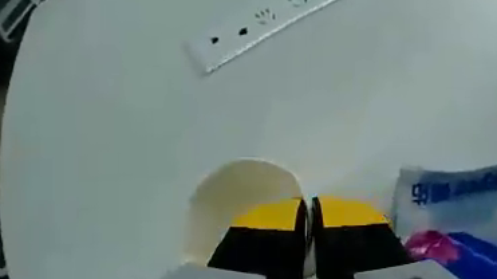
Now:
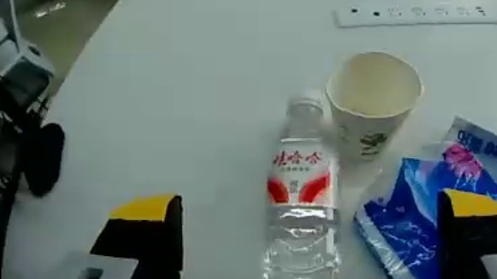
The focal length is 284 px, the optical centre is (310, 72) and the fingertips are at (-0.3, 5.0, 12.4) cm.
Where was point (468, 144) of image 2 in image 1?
[430, 197]
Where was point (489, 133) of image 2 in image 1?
[455, 173]
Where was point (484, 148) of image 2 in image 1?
[454, 191]
